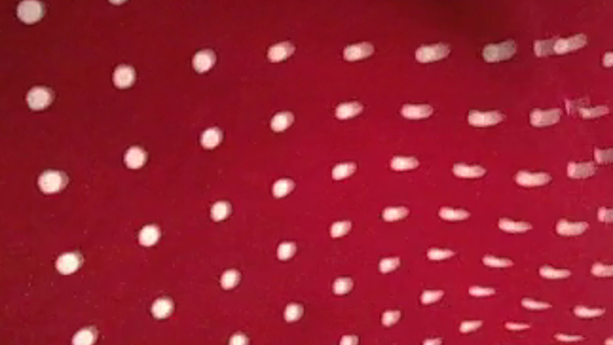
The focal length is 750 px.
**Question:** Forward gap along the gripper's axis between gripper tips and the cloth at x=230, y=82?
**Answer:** 3.0 cm

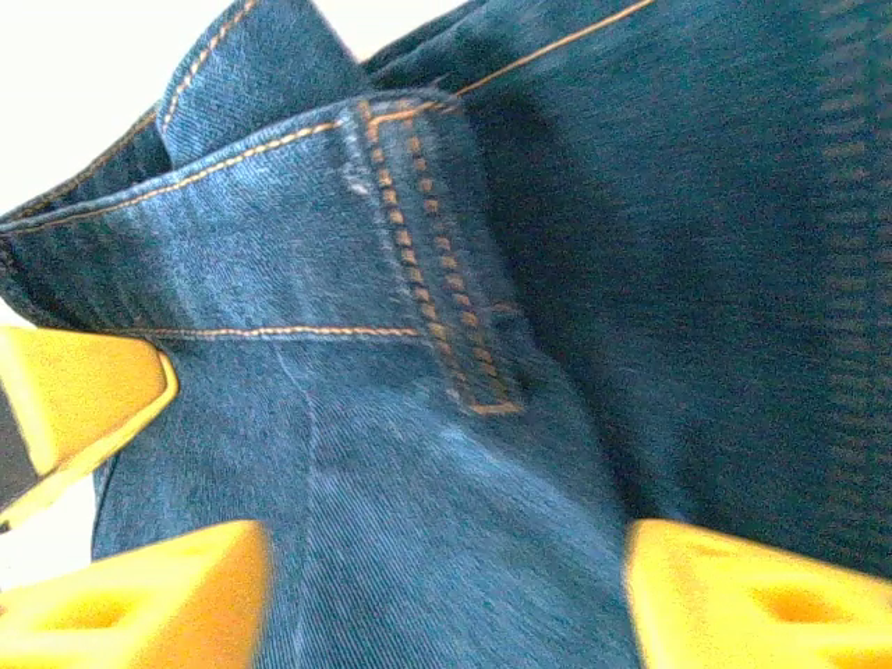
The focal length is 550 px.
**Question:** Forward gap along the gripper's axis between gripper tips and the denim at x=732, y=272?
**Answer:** 2.0 cm

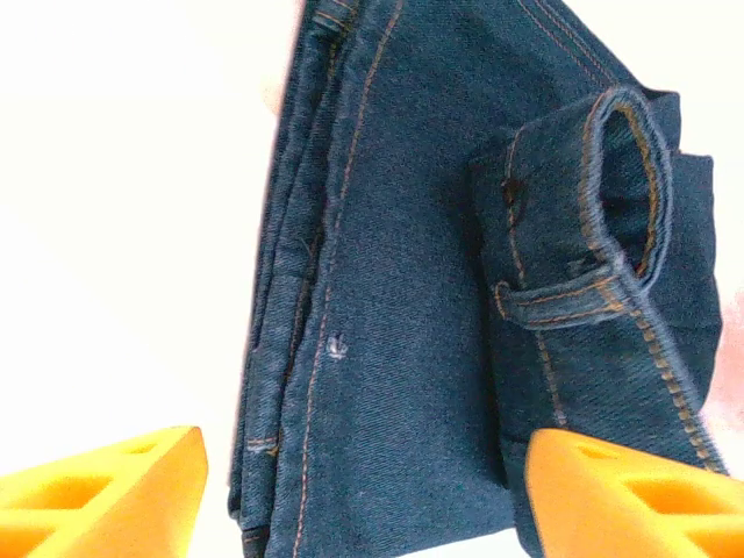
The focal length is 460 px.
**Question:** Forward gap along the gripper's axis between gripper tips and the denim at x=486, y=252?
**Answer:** 11.4 cm

